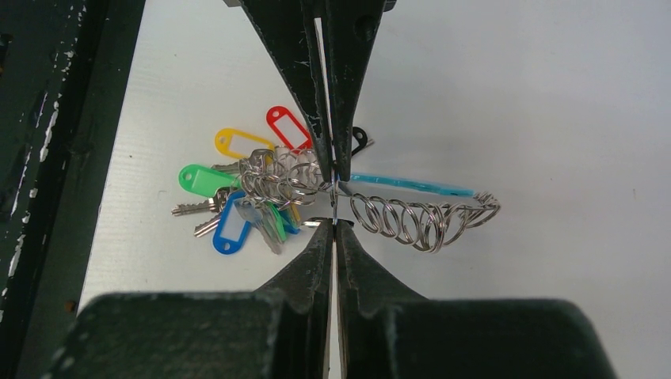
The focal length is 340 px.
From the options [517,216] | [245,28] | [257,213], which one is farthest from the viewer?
[517,216]

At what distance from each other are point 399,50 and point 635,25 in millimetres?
353

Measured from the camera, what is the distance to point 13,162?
240 millimetres

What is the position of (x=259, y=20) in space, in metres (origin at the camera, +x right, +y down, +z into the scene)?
(-0.024, -0.053, 0.106)

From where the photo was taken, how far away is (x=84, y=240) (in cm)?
25.0

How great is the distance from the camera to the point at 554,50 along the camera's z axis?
399mm

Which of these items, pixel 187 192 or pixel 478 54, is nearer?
pixel 187 192

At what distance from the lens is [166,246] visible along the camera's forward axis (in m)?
0.251

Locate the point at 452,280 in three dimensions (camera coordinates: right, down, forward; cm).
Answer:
(10.3, 8.0, 29.9)

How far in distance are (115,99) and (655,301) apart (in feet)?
1.797

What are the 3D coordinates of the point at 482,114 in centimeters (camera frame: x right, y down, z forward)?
(15.3, -7.8, 35.0)

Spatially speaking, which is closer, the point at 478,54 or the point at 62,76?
the point at 62,76

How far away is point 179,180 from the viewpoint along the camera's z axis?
0.863 feet

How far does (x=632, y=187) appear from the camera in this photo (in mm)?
376

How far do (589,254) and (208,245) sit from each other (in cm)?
36.4

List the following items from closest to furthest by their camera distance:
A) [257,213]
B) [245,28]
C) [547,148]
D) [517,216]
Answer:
[257,213], [245,28], [517,216], [547,148]

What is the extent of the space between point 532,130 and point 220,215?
32.7 centimetres

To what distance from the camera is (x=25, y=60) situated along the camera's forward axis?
0.257 meters

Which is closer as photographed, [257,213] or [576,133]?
[257,213]

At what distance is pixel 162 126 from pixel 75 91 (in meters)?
0.073

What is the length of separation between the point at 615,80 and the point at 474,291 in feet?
1.093

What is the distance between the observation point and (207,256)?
0.256 meters

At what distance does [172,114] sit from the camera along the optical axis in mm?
275
